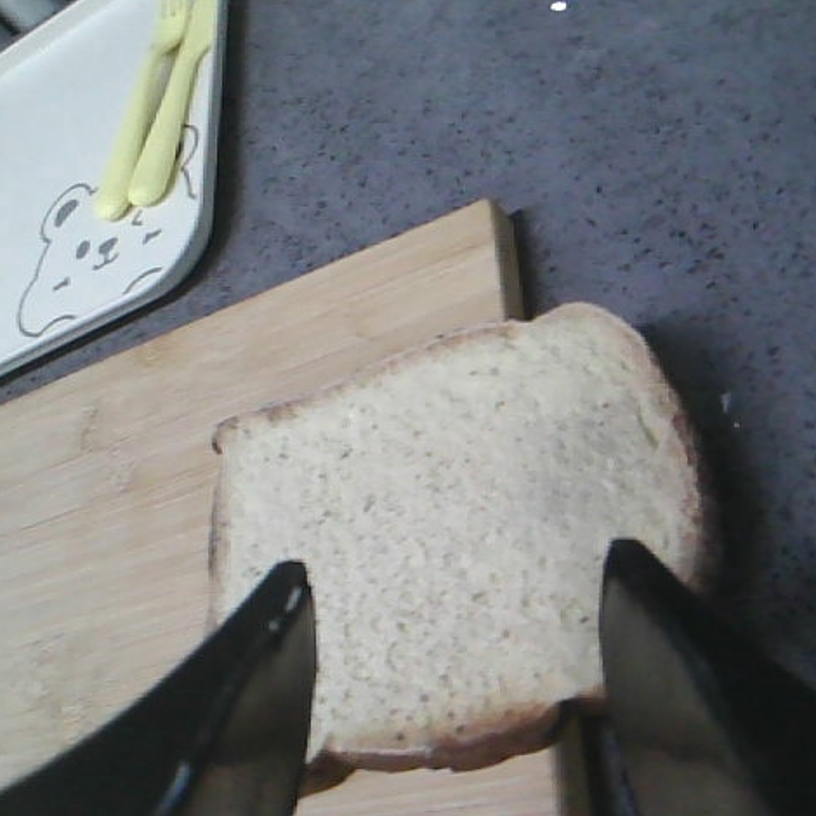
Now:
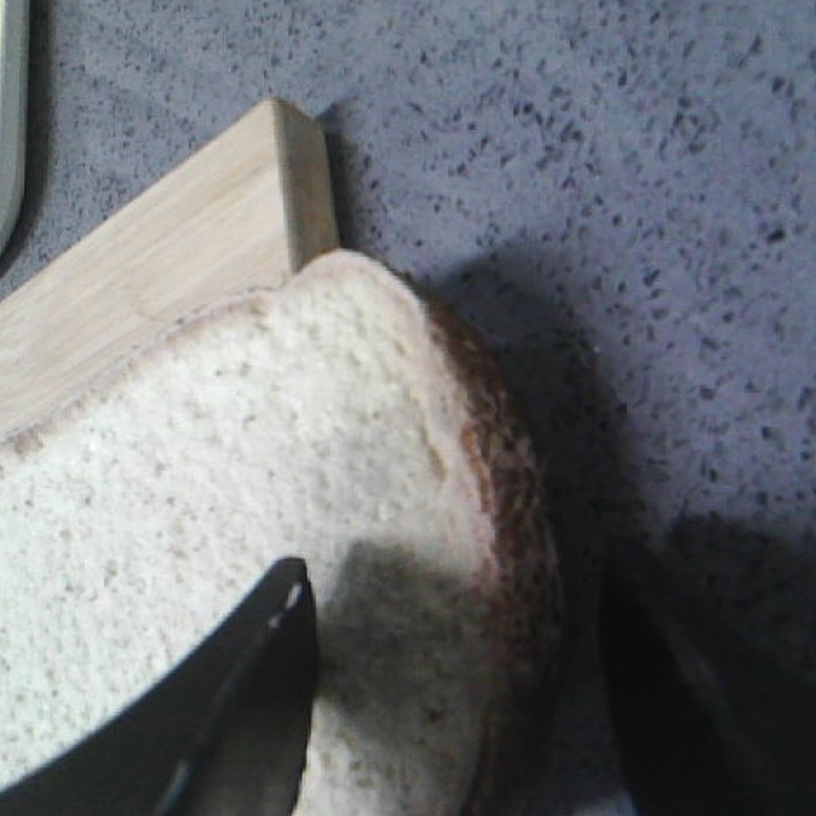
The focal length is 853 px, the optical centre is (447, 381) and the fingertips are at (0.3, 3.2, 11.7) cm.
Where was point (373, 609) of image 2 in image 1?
[602, 522]
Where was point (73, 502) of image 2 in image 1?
[331, 455]
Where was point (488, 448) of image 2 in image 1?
[690, 429]
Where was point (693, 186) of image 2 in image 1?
[804, 298]
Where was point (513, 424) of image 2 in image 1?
[697, 421]
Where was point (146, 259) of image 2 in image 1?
[366, 297]
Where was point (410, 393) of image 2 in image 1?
[631, 393]
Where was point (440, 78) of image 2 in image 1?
[611, 205]
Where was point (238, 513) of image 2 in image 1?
[489, 464]
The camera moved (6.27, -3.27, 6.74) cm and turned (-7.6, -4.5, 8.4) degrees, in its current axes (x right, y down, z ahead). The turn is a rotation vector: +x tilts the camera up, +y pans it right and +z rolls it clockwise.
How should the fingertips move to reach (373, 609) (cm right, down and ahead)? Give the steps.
In image 1: (602, 522)
Lens distortion: small
Corrected for the turn = (602, 522) rotated by (7.6, 4.5, -8.4) degrees = (681, 380)
Shift in x = 681 - 373 = 308 px
Pixels from centre = 681 - 447 = 234 px
Depth = (focal length · move right - pixels from centre · move ahead) / shift = (853 · 6.27 - 234 · 6.74) / 308 = (5348.31 - 1577.16) / 308 = 3771.15 / 308 = 12.2 cm
Right of the camera = (x - centre x) · depth / focal length = (373 - 447) · 12.2 / 853 = -1.1 cm
Down from the camera = (y - centre y) · depth / focal length = (609 - 381) · 12.2 / 853 = 3.3 cm
Offset = (right, down, depth) - fingertips = (-1.1, 3.3, 12.2) - (0.3, 3.2, 11.7) = (-1.4, 0.1, 0.5) cm
Between the fingers? yes
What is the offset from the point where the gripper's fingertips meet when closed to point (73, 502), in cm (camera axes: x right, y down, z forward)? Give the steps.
In image 1: (331, 455)
Lens distortion: small
Corrected for the turn = (331, 455) rotated by (7.6, 4.5, -8.4) degrees = (402, 353)
Shift in x = 402 - 73 = 329 px
Pixels from centre = 402 - 447 = -45 px
Depth = (focal length · move right - pixels from centre · move ahead) / shift = (853 · 6.27 - (-45) · 6.74) / 329 = (5348.31 - (-303.3)) / 329 = 5651.61 / 329 = 17.2 cm
Right of the camera = (x - centre x) · depth / focal length = (73 - 447) · 17.2 / 853 = -7.5 cm
Down from the camera = (y - centre y) · depth / focal length = (502 - 381) · 17.2 / 853 = 2.4 cm
Offset = (right, down, depth) - fingertips = (-7.5, 2.4, 17.2) - (0.3, 3.2, 11.7) = (-7.8, -0.8, 5.5) cm
Between the fingers? no
